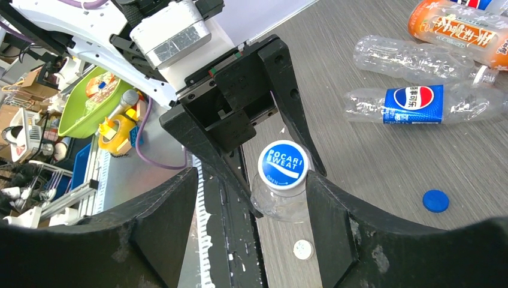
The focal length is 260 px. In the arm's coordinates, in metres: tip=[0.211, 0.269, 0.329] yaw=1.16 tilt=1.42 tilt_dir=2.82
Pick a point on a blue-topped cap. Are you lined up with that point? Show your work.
Blue-topped cap: at (283, 163)
Spot straight below the gripper: (350, 247)
Gap right in the image ≈ 0.019 m (measured parallel to the ground, though from here the point appears left of the landing spot)
Gap up in the image ≈ 0.005 m
Image right, in the arm's axes = (cos(yaw), sin(yaw)) = (cos(1.16), sin(1.16)) = (0.399, 0.917)
Image up, in the arm's axes = (-sin(yaw), cos(yaw)) = (-0.917, 0.399)
Move = gap right * image right + gap up * image up = 0.019 * (0.399, 0.917) + 0.005 * (-0.917, 0.399) = (0.003, 0.019) m
Goal = tip + move = (0.211, 0.269) + (0.003, 0.019) = (0.214, 0.288) m
Length of the move = sqrt(0.003^2 + 0.019^2) = 0.019 m
Lined up (within 0.02 m)? 0.019 < 0.02, so yes
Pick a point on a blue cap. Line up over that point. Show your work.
Blue cap: at (436, 202)
Spot straight below the gripper: (350, 247)
Gap right in the image ≈ 0.125 m
Gap up in the image ≈ 0.048 m
Image right, in the arm's axes = (cos(yaw), sin(yaw)) = (cos(1.16), sin(1.16)) = (0.399, 0.917)
Image up, in the arm's axes = (-sin(yaw), cos(yaw)) = (-0.917, 0.399)
Move = gap right * image right + gap up * image up = 0.125 * (0.399, 0.917) + 0.048 * (-0.917, 0.399) = (0.006, 0.134) m
Goal = tip + move = (0.211, 0.269) + (0.006, 0.134) = (0.217, 0.403) m
Length of the move = sqrt(0.006^2 + 0.134^2) = 0.134 m
Lined up already (within 0.02 m)? 0.134 >= 0.02, so no
